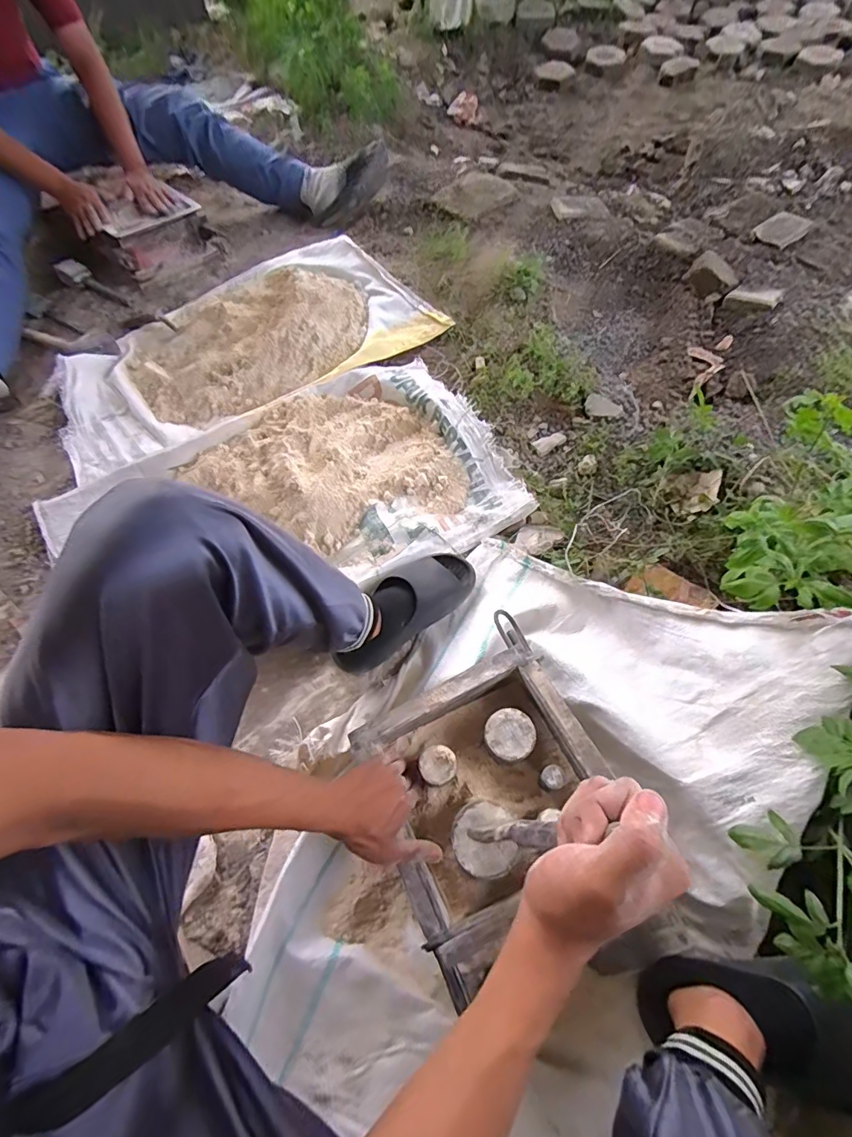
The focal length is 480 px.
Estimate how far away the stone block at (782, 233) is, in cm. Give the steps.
Opposite edges: (752, 234), (813, 223)
Physical size ≈ 15.5 cm
Apparent size = √((813 − 752)² + (234 − 223)²) = 62 px
Distance = focal length × physical size ÷ apparent size = 480 × 15.5 ÷ 62 = 120.0 cm
